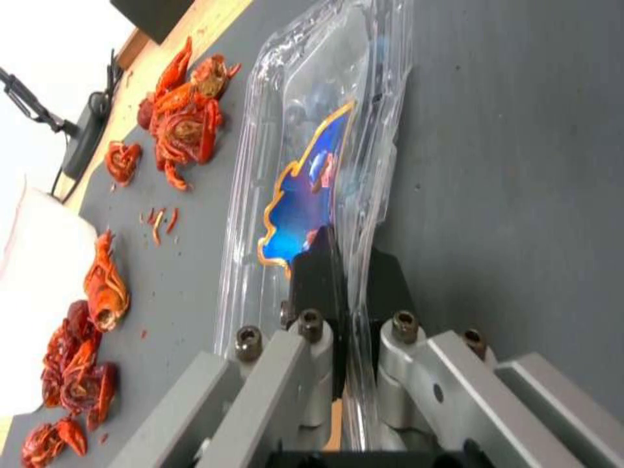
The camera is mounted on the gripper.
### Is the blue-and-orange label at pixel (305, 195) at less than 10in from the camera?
yes

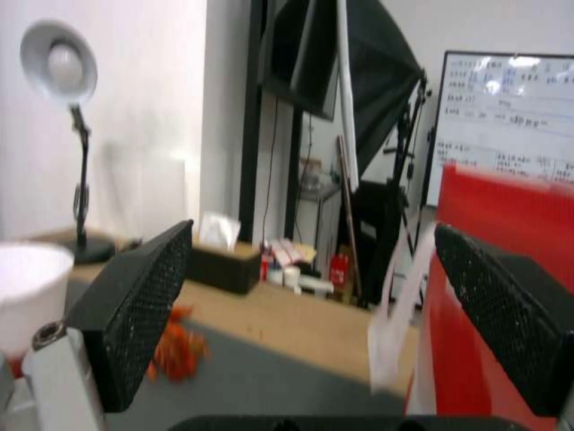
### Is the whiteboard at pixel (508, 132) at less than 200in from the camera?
yes

